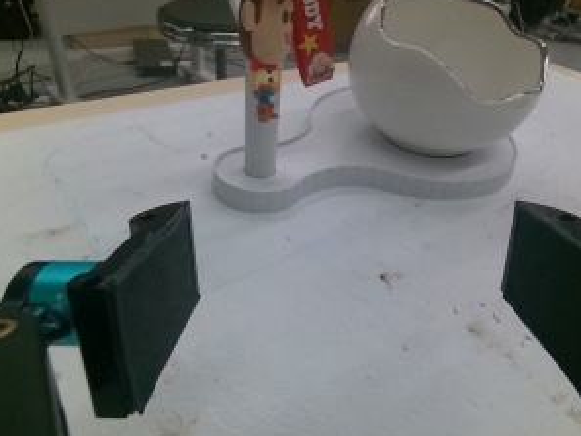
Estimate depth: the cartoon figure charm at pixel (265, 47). Roughly 181 mm from the viewpoint.
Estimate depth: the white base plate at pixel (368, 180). Roughly 289 mm from the viewpoint.
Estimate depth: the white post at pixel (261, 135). Roughly 250 mm from the viewpoint.
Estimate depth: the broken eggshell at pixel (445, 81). Roughly 245 mm from the viewpoint.
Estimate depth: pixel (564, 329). Roughly 81 mm from the viewpoint.
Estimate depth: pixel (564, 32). Roughly 3306 mm from the viewpoint.
